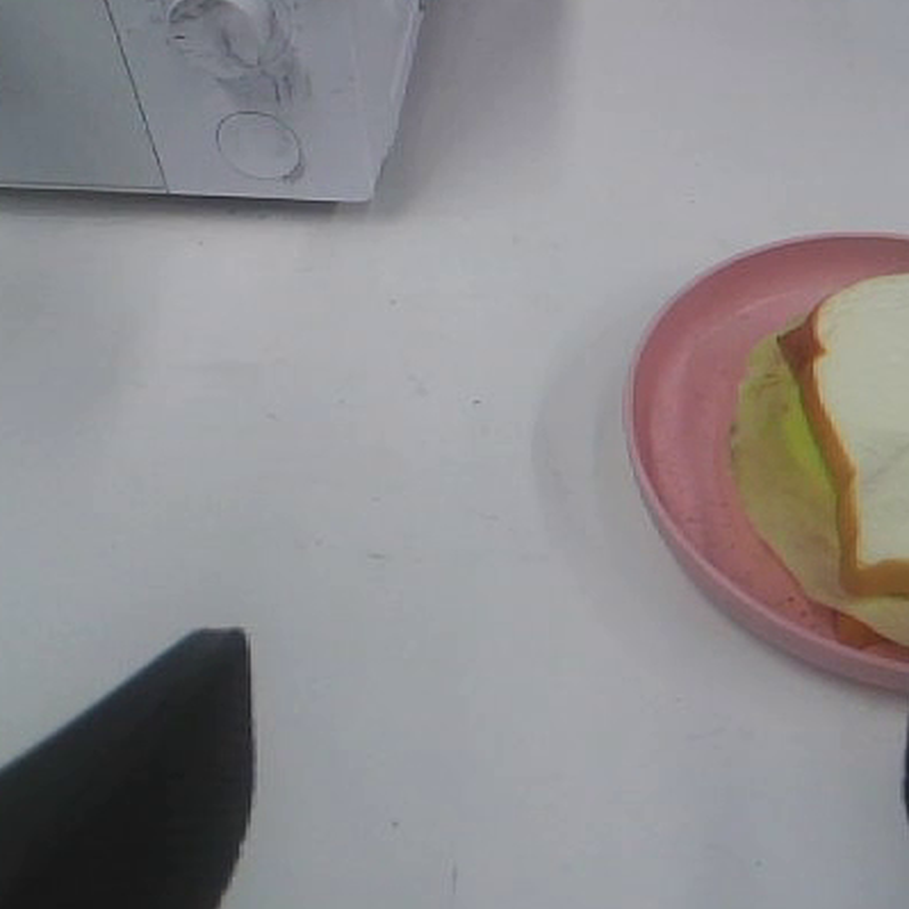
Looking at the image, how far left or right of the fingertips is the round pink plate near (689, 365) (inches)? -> Roughly 1.9 inches to the right.
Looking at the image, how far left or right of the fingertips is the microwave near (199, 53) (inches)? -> Roughly 5.5 inches to the left.
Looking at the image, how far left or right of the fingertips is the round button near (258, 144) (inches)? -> Roughly 5.2 inches to the left.
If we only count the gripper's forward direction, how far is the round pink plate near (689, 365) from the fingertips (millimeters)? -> Still 336 millimeters.
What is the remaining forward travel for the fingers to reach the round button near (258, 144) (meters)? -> About 0.401 meters, forward only.
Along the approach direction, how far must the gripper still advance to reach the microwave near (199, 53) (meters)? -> Roughly 0.359 meters ahead of the tips.
